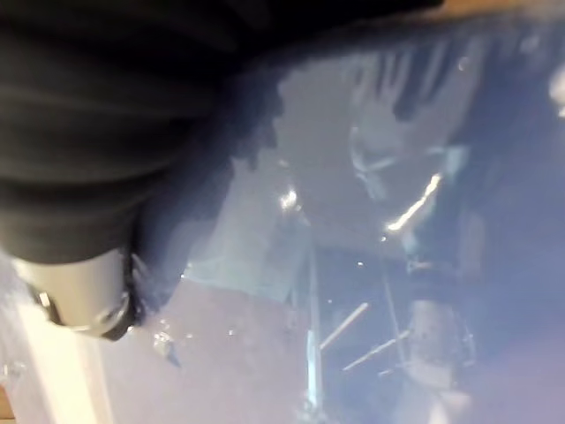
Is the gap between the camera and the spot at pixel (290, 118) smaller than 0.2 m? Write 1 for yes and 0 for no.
1

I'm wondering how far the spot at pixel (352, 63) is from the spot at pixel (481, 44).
0.061 m

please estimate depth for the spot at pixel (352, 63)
0.104 m

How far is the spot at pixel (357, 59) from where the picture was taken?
0.103 m

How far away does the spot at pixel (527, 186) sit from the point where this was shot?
0.123 m

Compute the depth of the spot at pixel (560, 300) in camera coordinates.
0.126 m

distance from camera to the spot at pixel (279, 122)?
0.131 m

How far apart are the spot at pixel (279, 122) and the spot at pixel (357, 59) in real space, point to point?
0.043 m

